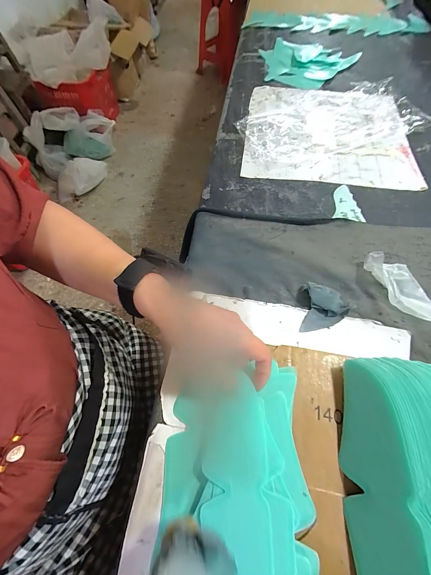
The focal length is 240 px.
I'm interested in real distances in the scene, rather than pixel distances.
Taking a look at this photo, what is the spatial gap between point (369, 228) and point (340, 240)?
59 millimetres

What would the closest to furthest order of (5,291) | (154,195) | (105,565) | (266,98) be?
(5,291) < (105,565) < (266,98) < (154,195)

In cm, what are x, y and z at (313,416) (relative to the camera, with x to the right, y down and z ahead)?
(11.1, 14.7, 26.8)

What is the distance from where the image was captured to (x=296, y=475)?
0.234 metres

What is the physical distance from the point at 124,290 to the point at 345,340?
28.4cm

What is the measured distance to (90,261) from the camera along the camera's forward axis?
25.3 centimetres

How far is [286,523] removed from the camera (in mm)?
218

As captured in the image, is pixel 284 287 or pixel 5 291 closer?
pixel 5 291

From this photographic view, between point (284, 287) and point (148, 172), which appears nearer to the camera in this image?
point (284, 287)

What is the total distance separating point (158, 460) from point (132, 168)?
1621 mm

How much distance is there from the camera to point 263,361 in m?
0.255

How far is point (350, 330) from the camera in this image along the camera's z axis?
1.047 ft

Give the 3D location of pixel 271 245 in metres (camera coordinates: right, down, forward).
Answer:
(0.088, -0.066, 0.373)

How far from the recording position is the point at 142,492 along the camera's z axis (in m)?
0.245

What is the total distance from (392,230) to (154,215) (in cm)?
117.7

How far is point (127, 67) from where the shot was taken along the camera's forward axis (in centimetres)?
172.6

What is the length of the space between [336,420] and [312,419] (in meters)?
0.026

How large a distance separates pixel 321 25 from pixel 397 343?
0.972 m

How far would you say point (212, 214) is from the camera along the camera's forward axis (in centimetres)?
40.3

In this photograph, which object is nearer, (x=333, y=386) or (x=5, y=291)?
(x=5, y=291)

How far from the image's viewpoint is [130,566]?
0.220 m

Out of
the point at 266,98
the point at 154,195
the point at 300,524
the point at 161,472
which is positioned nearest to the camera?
the point at 300,524

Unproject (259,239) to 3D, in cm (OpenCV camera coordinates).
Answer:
(7.1, -7.6, 37.7)
